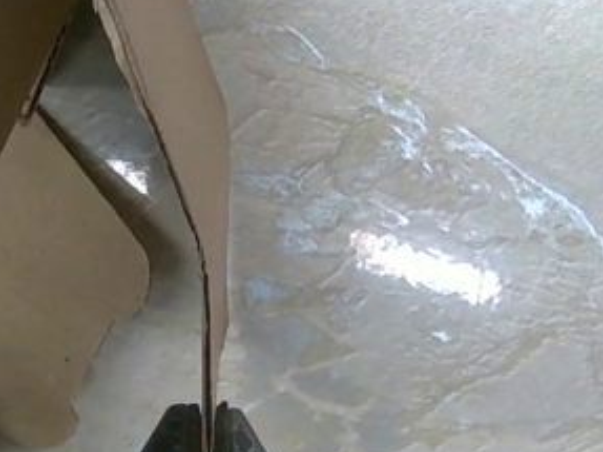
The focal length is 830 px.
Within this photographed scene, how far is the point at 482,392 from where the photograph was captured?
8.47 inches

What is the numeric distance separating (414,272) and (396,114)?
38 mm

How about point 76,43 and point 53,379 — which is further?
point 53,379

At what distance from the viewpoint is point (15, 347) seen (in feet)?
0.655

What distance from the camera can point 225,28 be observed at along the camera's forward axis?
184 mm

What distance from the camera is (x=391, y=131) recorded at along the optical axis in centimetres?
19.4

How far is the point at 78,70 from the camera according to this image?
0.184 m

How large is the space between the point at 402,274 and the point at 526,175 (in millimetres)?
36

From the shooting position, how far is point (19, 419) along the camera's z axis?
20.5cm

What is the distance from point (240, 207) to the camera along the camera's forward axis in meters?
0.196

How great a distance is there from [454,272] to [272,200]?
0.157 feet

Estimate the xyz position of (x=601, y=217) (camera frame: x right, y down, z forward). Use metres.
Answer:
(0.070, -0.001, 0.203)

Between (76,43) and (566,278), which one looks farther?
(566,278)

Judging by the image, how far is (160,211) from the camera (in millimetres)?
195

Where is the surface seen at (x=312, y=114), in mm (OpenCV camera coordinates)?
(2, -24, 191)

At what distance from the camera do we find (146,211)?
7.65 inches

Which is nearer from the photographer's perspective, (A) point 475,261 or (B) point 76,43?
(B) point 76,43

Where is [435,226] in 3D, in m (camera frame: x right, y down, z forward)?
(0.031, 0.000, 0.201)

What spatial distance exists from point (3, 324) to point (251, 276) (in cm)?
6.3

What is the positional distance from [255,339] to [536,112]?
84 mm
